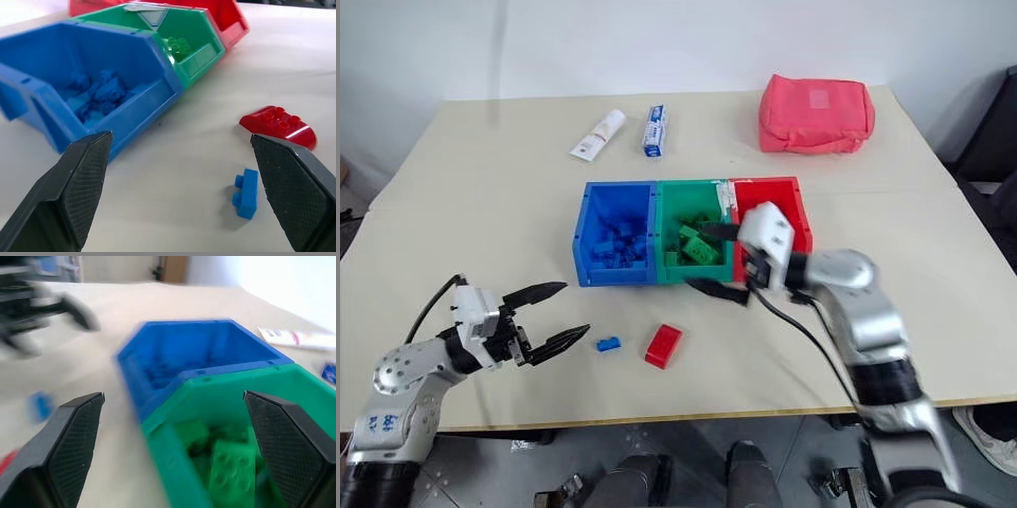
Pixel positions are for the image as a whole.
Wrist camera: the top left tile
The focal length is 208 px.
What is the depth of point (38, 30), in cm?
23.3
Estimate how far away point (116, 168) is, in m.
0.181
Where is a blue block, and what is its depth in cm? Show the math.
Pixel: (246, 193)
Endpoints: (243, 218), (246, 169)
Size in the image = sqrt((246 - 243)**2 + (218 - 169)**2) = 49 px
True size ~ 3.6 cm
Depth = focal length * true size / size in the image = 208 * 3.6 / 49 = 15.3 cm
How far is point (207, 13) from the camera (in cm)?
28.9
